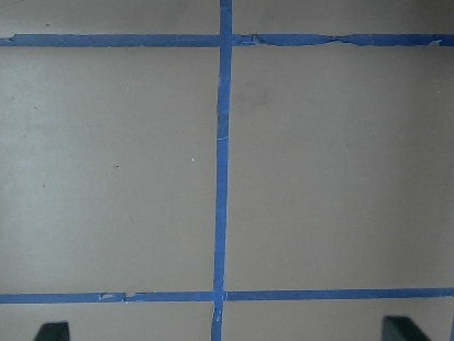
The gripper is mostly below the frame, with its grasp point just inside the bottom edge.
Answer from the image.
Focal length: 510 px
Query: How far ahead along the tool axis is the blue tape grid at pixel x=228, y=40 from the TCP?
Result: Looks like 0.281 m.
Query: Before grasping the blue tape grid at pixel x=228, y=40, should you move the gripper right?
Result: yep
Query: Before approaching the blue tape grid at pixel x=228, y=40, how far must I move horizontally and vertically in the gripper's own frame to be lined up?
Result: Go 0.023 m right and 0.115 m up.
